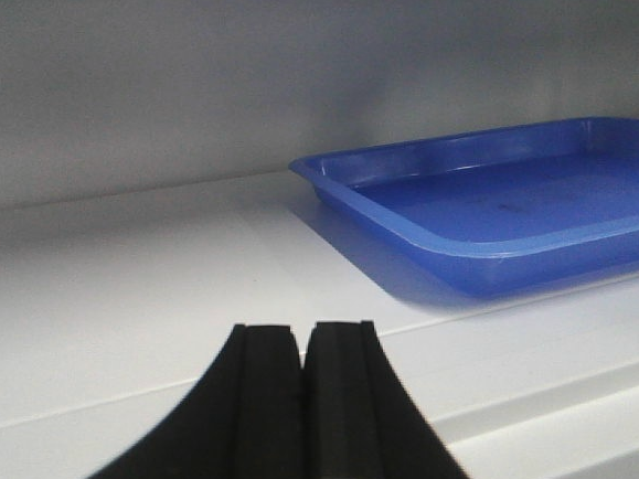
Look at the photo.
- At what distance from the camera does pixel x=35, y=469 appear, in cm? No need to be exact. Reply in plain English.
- Pixel x=35, y=469 appears at a camera distance of 18 cm.
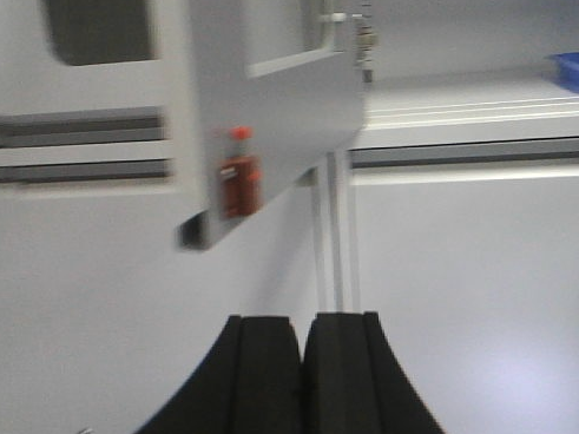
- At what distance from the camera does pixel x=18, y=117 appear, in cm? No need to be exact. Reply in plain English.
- Pixel x=18, y=117 appears at a camera distance of 84 cm.
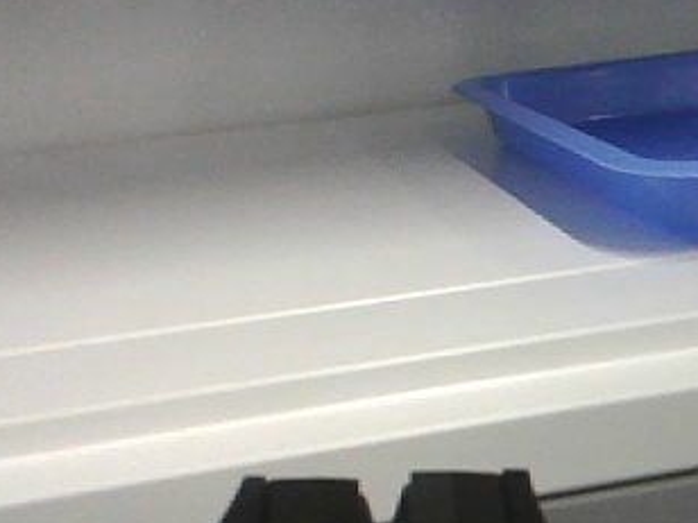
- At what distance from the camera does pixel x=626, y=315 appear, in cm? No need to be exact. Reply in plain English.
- Pixel x=626, y=315 appears at a camera distance of 34 cm.
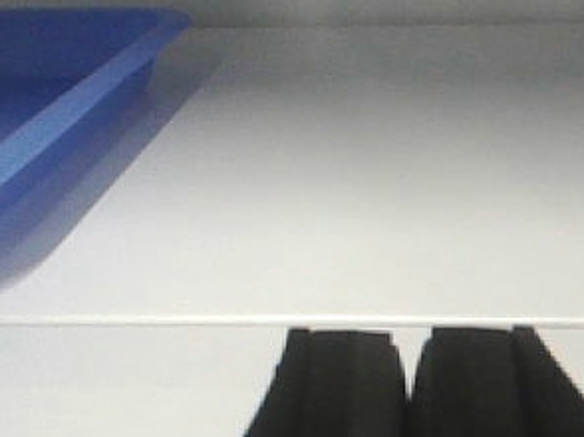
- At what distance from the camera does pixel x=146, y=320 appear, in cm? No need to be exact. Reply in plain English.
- Pixel x=146, y=320 appears at a camera distance of 26 cm.
